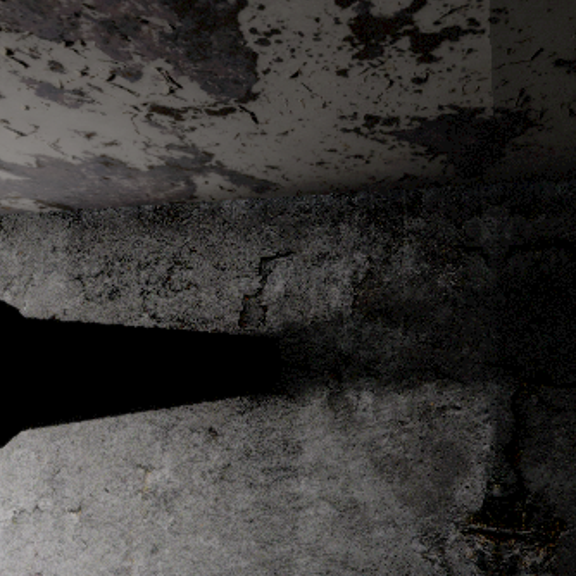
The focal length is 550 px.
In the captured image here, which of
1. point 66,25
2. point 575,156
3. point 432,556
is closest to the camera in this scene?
point 66,25

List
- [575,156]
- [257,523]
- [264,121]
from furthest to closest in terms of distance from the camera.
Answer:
[257,523] → [575,156] → [264,121]

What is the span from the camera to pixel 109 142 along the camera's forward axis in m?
4.41

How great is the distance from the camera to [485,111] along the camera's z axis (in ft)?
11.5

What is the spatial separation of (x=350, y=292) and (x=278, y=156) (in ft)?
5.12

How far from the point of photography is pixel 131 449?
606 cm

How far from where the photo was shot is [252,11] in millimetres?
2591

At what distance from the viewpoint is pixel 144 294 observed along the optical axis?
6.24 m

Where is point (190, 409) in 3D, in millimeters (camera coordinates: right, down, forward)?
(-1012, 1275, 5854)

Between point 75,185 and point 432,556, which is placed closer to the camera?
point 432,556

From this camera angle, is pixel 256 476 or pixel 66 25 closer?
pixel 66 25

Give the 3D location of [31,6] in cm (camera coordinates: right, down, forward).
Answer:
(-120, -133, 265)

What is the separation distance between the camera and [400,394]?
200 inches

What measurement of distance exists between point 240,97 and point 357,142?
1056 mm

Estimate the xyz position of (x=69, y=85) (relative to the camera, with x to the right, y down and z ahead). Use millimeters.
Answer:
(-1339, -1253, 3457)

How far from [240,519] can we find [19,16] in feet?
15.2

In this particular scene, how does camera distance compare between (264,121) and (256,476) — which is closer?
(264,121)

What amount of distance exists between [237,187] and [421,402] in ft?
8.91

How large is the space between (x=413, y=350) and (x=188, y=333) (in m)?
2.11

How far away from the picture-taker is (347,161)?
15.0 ft

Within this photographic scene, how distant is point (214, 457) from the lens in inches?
224

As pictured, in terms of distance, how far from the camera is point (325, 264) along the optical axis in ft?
18.0

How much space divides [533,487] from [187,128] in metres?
4.03
